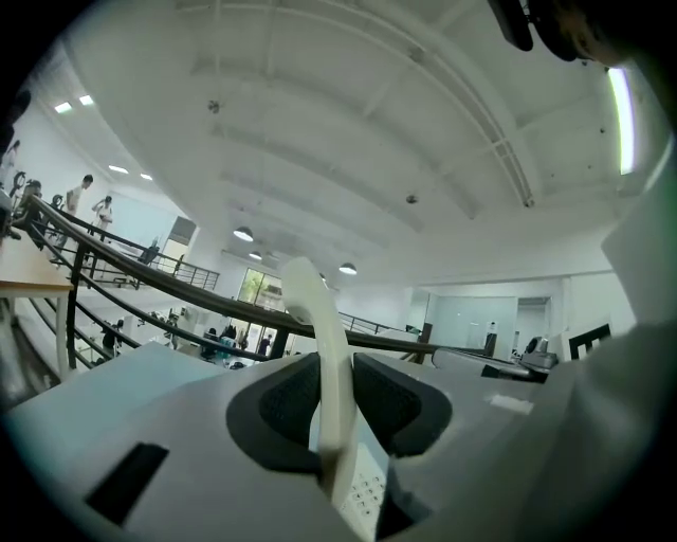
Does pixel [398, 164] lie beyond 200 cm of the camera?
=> yes
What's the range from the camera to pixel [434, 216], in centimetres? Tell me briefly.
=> In camera coordinates, pixel [434, 216] has a depth of 334.6 cm.
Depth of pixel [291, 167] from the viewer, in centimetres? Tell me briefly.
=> In this image, the depth of pixel [291, 167] is roughly 314.8 cm.
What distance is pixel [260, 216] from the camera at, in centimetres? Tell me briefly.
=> Pixel [260, 216] appears at a camera distance of 487.3 cm.
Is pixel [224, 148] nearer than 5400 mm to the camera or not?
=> yes
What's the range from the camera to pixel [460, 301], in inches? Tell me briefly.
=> Measured from the camera, pixel [460, 301] is 172.6 in away.
